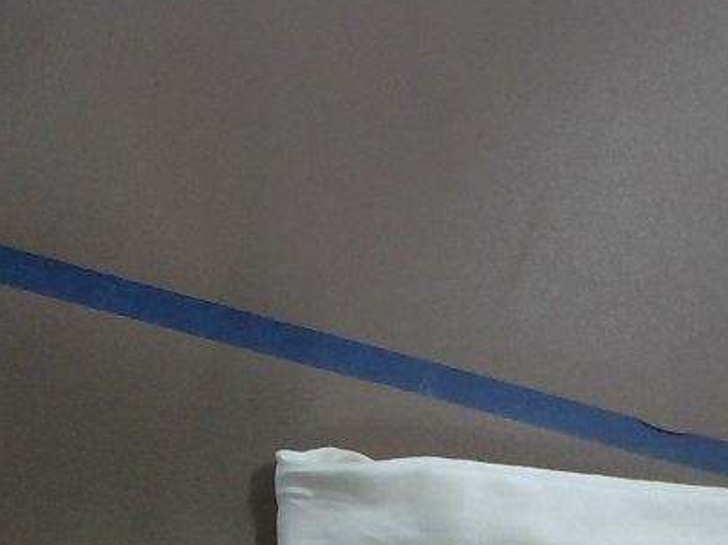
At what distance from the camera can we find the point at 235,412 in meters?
0.223

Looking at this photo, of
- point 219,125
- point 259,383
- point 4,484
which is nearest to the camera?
point 4,484

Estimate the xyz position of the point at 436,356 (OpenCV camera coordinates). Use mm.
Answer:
(20, 24, 238)

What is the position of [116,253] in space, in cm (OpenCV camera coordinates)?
(-6.8, -0.5, 22.9)

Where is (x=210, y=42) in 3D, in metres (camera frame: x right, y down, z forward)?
(-0.047, -0.071, 0.256)

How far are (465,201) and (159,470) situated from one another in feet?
0.382

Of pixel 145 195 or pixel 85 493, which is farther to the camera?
pixel 145 195

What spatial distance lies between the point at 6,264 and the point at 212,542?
0.090 m

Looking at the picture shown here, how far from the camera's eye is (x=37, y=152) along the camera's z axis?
0.234 m

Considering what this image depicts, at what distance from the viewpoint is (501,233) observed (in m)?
0.253

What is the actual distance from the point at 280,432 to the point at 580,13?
176mm

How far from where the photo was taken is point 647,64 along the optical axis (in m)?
0.287

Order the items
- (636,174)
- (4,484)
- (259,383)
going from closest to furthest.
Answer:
(4,484) < (259,383) < (636,174)

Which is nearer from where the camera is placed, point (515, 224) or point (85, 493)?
point (85, 493)

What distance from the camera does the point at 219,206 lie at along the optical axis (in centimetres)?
23.9

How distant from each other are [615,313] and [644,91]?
8.2 centimetres

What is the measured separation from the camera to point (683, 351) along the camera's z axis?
25.4 cm

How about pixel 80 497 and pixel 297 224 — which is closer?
pixel 80 497

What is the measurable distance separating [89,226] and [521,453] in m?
0.134

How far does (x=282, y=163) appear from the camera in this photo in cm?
24.8

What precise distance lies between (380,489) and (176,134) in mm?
116

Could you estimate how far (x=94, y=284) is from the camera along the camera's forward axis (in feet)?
0.738

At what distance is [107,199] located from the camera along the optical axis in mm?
234
